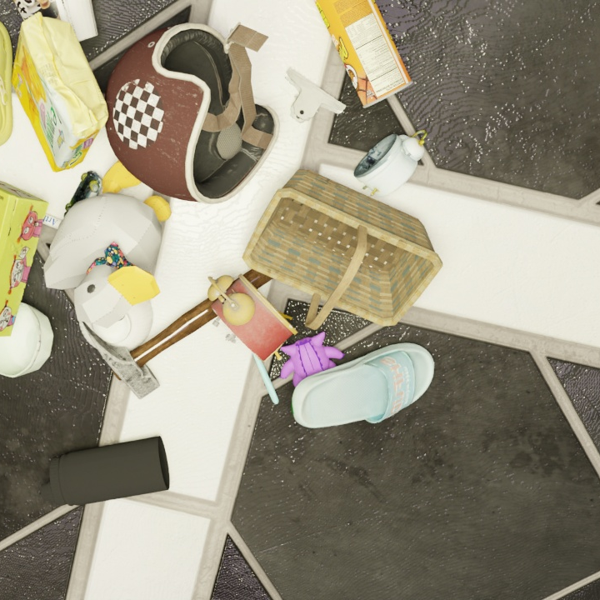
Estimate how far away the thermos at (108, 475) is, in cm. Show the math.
Edges: (48, 482), (167, 462)
Real size across the line of sight ~ 19.2 cm
Size in pixels = sqrt((167 - 48)**2 + (482 - 462)**2) = 121 px
Focal length ~ 760 px
Distance = focal length * real size / size in pixels = 760 * 19.2 / 121 = 120.6 cm
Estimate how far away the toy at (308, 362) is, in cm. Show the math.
Edges: (280, 378), (338, 349)
Real size across the line of sight ~ 10.1 cm
Size in pixels = sqrt((338 - 280)**2 + (378 - 349)**2) = 65 px
Distance = focal length * real size / size in pixels = 760 * 10.1 / 65 = 118.1 cm
